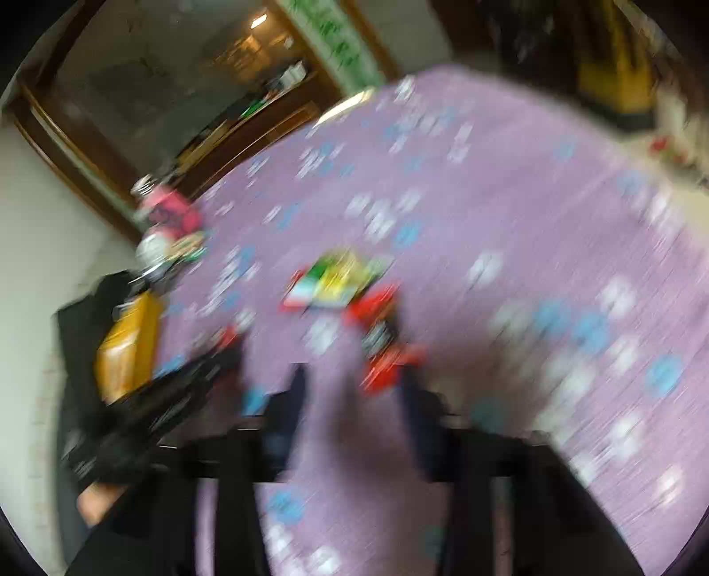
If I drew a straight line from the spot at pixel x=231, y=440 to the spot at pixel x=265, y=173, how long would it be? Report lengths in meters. It comes to 0.505 meters.
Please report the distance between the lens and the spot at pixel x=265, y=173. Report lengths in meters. Approximately 0.465 meters.
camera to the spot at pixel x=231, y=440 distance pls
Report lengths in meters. About 0.069 meters.
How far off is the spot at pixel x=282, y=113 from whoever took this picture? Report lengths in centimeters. I'd say 92.9 centimeters.
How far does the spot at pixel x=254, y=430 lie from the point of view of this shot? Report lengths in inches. Around 3.0 inches.
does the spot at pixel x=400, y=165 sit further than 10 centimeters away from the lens Yes
